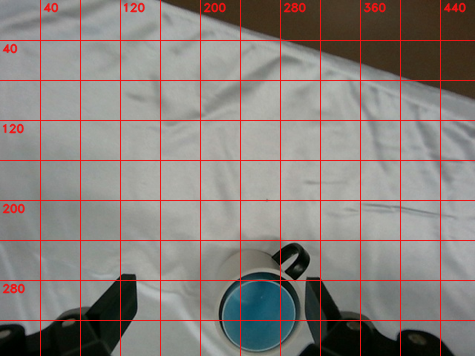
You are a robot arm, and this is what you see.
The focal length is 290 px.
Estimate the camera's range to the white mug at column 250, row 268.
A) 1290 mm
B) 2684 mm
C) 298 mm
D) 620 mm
C) 298 mm
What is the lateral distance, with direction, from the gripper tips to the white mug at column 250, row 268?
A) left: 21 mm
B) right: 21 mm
B) right: 21 mm
